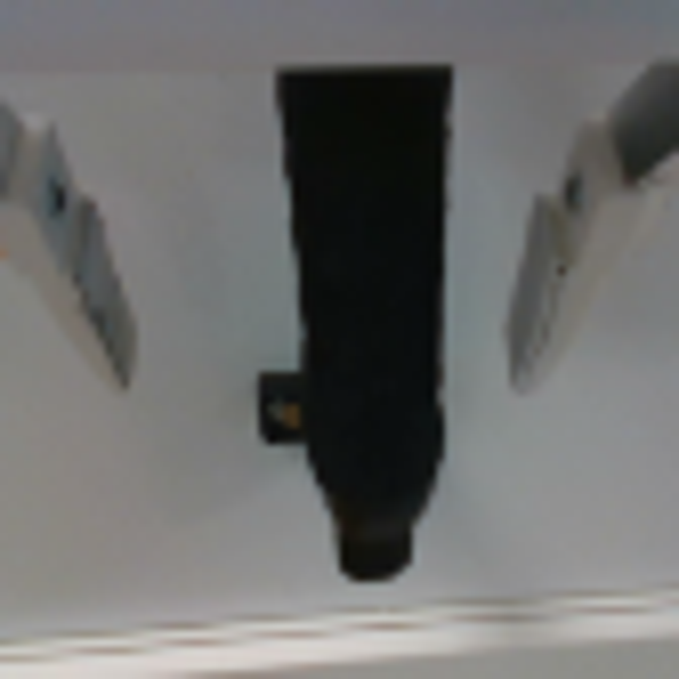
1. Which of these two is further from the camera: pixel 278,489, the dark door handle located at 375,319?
pixel 278,489
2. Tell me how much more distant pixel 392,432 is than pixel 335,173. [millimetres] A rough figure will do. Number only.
29
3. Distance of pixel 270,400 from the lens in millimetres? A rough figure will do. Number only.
267
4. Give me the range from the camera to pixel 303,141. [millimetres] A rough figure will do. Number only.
148
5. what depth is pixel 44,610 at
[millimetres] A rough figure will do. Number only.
296
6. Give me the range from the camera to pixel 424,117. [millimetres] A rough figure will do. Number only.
146
